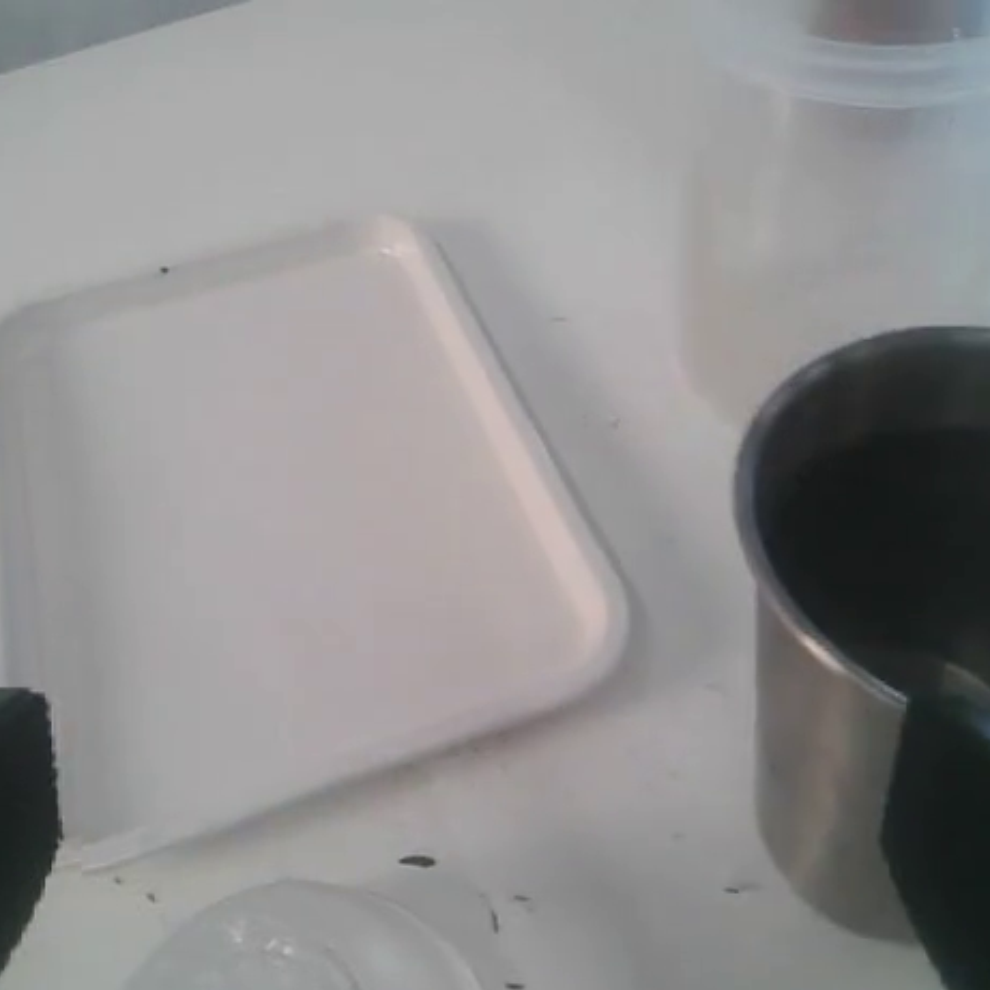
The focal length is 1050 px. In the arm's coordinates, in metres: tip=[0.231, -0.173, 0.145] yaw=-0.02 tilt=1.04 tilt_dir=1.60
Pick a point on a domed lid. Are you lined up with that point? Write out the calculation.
Domed lid: pixel (297, 980)
Going straight down, the gripper lands: below the picture
Gap right in the picture ≈ -0.044 m
Gap up in the picture ≈ 0.004 m
Picture right, in the arm's axes = (cos(yaw), sin(yaw)) = (cos(-0.02), sin(-0.02)) = (1.000, -0.020)
Picture up, in the arm's axes = (-sin(yaw), cos(yaw)) = (0.020, 1.000)
Move = gap right × picture right + gap up × picture up = -0.044 × (1.000, -0.020) + 0.004 × (0.020, 1.000) = (-0.044, 0.005) m
New position = tip + move = (0.231, -0.173) + (-0.044, 0.005) = (0.187, -0.168) m
Length of the move = √((-0.044)² + 0.005²) = 0.044 m
Lined up (within 0.02 m)? 0.044 ≥ 0.02, so no
